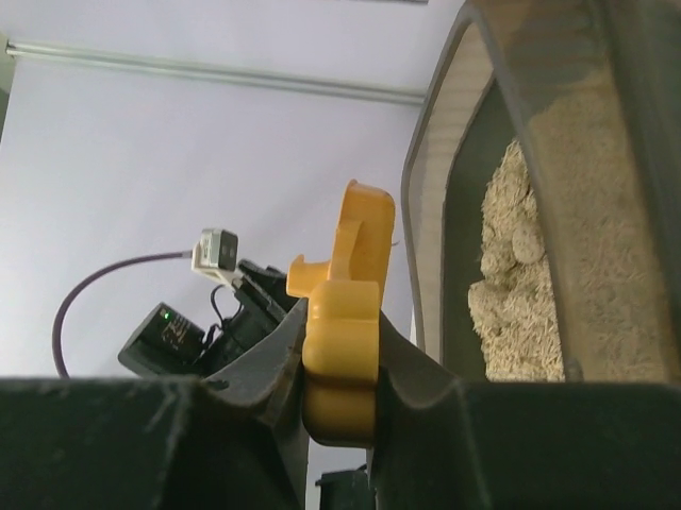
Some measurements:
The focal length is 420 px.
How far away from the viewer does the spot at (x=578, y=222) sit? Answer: Approx. 6.0 inches.
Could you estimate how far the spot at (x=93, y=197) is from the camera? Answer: Approx. 34.7 inches.
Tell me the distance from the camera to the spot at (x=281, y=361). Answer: Approx. 3.5 inches.
